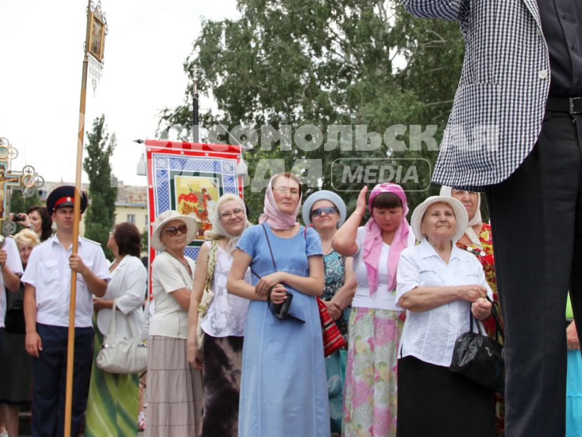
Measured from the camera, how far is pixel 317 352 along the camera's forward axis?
6161mm

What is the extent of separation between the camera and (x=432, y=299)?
5.68 metres

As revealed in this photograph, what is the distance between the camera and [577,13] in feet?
10.3

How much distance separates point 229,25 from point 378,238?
2375 centimetres

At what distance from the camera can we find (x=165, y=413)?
711cm

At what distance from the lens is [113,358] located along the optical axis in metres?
7.89

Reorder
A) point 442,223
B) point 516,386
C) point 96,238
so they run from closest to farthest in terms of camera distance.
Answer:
point 516,386
point 442,223
point 96,238

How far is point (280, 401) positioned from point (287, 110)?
23.4 metres

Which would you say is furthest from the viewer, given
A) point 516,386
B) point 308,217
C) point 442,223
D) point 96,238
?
point 96,238

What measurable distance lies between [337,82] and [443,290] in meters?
23.9

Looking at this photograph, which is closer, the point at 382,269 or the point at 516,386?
the point at 516,386

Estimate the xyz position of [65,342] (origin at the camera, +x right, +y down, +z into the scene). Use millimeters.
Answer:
(-1716, 938, 7834)

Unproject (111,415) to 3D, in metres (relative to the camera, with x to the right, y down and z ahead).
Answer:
(-1.45, 1.58, 8.30)

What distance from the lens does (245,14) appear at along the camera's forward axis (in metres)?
29.4

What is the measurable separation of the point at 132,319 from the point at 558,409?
5.49m

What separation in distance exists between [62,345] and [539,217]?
5523 millimetres

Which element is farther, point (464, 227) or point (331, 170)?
point (331, 170)

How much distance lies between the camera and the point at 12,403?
834 cm

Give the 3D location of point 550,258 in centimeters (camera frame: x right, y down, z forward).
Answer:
(74, 11, 297)

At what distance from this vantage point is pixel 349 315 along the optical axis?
264 inches

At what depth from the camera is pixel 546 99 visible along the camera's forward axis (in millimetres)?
2979

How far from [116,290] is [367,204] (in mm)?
2195
